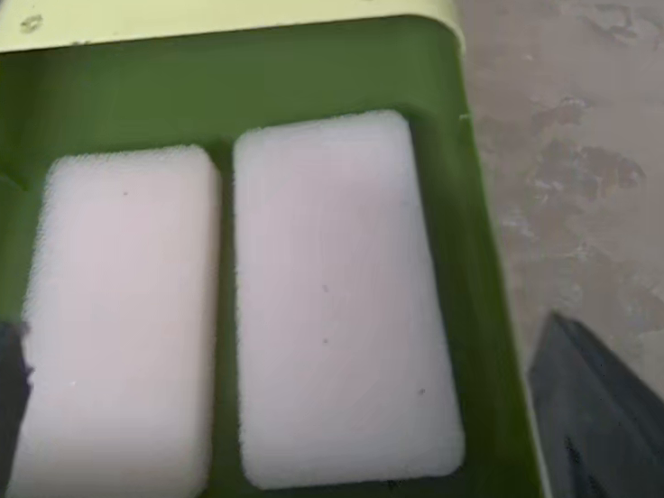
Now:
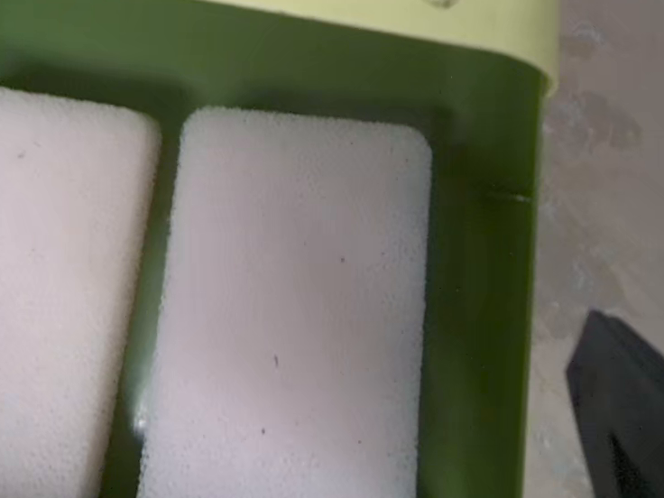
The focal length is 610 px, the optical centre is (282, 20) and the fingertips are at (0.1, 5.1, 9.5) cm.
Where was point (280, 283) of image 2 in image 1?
[317, 233]
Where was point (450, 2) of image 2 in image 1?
out of view
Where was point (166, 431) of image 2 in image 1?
[253, 362]
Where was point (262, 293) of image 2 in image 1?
[305, 243]
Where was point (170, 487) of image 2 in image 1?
[262, 406]
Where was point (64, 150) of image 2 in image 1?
[154, 181]
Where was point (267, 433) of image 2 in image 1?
[328, 342]
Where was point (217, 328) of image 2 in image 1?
[278, 277]
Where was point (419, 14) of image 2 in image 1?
[358, 6]
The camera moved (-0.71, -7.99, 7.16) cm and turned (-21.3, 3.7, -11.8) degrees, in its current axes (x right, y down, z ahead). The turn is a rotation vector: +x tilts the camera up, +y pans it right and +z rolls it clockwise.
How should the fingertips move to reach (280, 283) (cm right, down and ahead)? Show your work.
Match in image 1: (317, 233)
Lens distortion: small
Without the rotation = (317, 233) rotated by (21.3, -3.7, 11.8) degrees = (257, -2)
Shift in y = -2 - 283 = -285 px
Pixels from centre = -2 - 20 = -22 px
Depth = (focal length * move down - pixels from centre * move ahead) / shift = (610 * (-7.99) - (-22) * 7.16) / (-285) = (-4873.9 - (-157.52)) / (-285) = -4716.38 / (-285) = 16.5 cm
Right of the camera ~ 0.0 cm
Down from the camera ~ 6.6 cm
From the fingertips = (right, down, depth) - fingertips = (0.0, 6.6, 16.5) - (0.1, 5.1, 9.5) = (-0.1, 1.5, 7.0) cm
Between the fingers? no
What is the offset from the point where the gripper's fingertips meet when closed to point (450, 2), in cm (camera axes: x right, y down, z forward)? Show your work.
Match in image 1: out of view, so can't triangulate
Depth by eye ~ 13.7 cm
Right of the camera = (x - centre x) * depth / focal length = (450 - 282) * 13.7 / 610 = 3.8 cm
Down from the camera = (y - centre y) * depth / focal length = (2 - 20) * 13.7 / 610 = -0.4 cm
From the fingertips = (right, down, depth) - fingertips = (3.8, -0.4, 13.7) - (0.1, 5.1, 9.5) = (3.7, -5.5, 4.2) cm
Between the fingers? no
